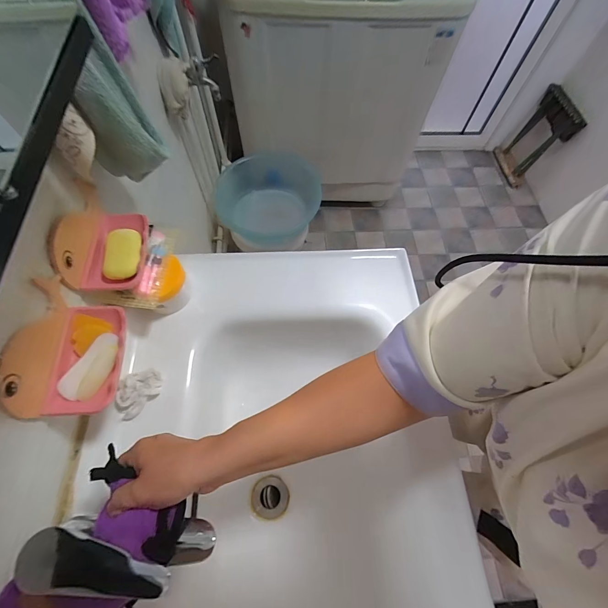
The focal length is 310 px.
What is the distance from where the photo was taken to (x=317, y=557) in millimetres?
472

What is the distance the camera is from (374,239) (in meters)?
1.49

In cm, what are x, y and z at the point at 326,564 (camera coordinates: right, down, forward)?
(3.4, 39.0, 46.7)

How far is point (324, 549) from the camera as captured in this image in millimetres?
479

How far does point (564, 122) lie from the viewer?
1.34 m

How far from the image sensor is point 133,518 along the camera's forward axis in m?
0.28

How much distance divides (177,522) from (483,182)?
185.2cm

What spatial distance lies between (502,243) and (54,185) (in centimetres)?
168.4

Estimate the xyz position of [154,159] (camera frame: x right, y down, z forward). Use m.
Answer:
(-0.195, -0.189, 0.409)

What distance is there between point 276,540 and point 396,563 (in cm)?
18.2

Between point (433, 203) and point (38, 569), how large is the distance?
1.70 m

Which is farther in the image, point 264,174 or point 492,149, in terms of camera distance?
point 492,149

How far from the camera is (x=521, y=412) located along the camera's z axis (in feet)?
0.82

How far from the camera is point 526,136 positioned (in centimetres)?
150.4

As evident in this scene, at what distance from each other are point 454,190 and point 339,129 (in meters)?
0.80

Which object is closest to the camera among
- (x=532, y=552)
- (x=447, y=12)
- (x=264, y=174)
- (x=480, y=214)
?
(x=532, y=552)

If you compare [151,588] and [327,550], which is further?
[327,550]

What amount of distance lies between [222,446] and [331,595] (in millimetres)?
339

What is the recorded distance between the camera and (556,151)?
141.7cm

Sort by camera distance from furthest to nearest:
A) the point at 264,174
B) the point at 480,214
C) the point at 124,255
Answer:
the point at 480,214
the point at 264,174
the point at 124,255

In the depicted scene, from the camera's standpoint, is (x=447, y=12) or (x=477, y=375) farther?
(x=447, y=12)

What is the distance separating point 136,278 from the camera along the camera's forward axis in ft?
1.40

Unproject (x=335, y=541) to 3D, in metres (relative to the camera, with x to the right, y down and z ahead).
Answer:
(0.050, 0.369, 0.486)
